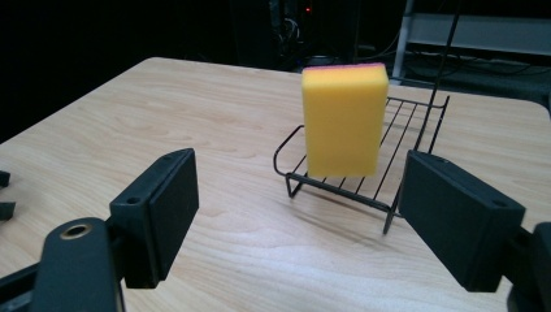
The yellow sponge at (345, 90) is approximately 67 mm in width.
